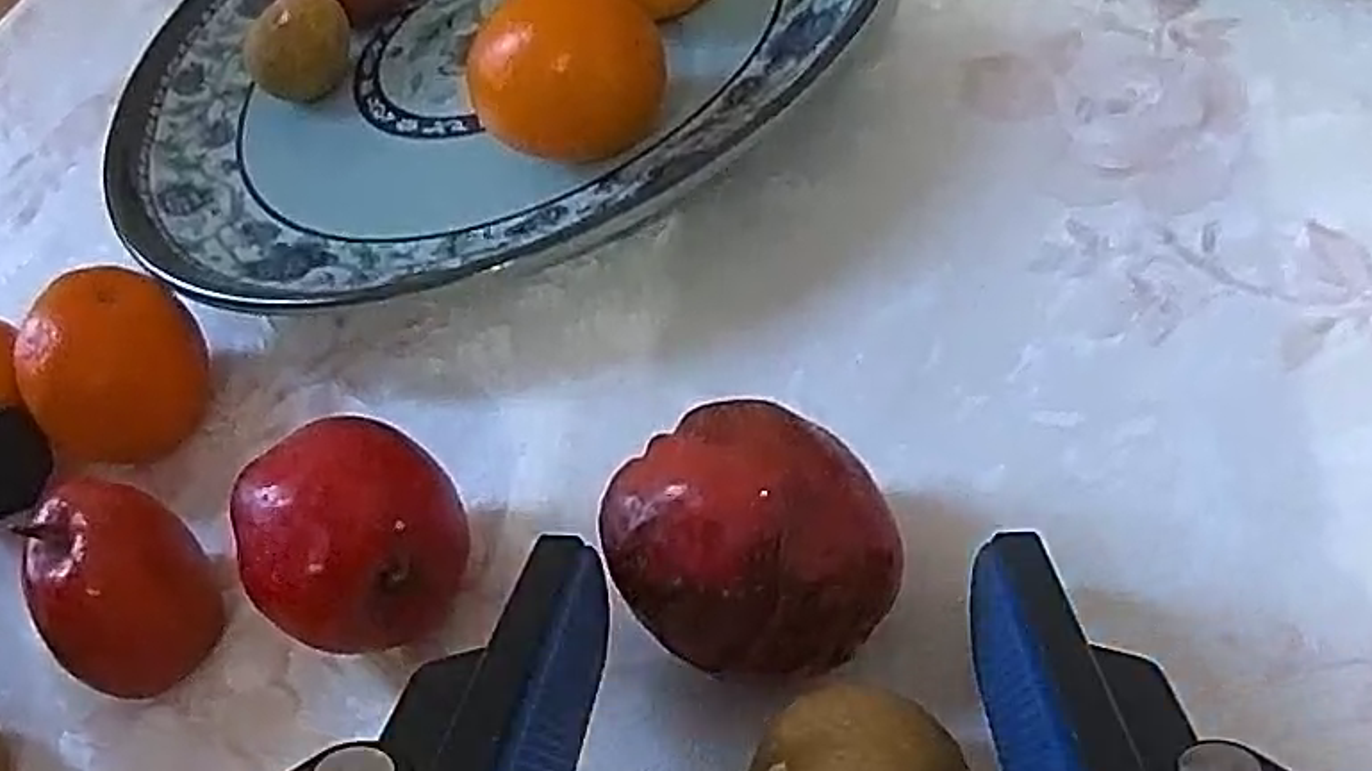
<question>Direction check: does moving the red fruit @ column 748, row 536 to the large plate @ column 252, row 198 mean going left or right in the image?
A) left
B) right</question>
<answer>A</answer>
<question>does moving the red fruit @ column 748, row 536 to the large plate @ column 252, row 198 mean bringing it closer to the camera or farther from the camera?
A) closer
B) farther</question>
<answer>B</answer>
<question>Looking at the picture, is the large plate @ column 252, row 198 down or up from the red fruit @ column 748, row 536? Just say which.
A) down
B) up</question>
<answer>B</answer>
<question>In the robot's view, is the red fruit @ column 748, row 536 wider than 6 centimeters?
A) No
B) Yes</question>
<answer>A</answer>
